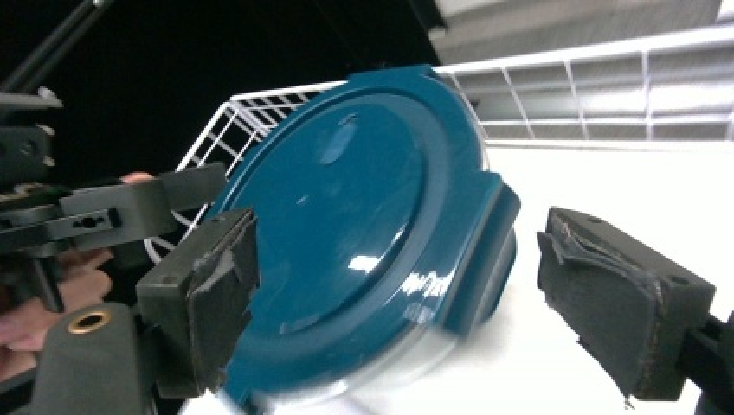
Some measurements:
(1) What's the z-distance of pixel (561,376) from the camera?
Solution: 29.4 cm.
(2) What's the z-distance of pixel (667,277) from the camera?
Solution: 6.3 cm.
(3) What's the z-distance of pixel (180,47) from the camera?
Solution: 109.6 cm.
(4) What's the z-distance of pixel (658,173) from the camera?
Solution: 31.7 cm.
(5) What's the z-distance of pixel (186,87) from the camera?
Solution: 112.3 cm.
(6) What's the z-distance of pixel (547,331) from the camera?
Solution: 31.6 cm.
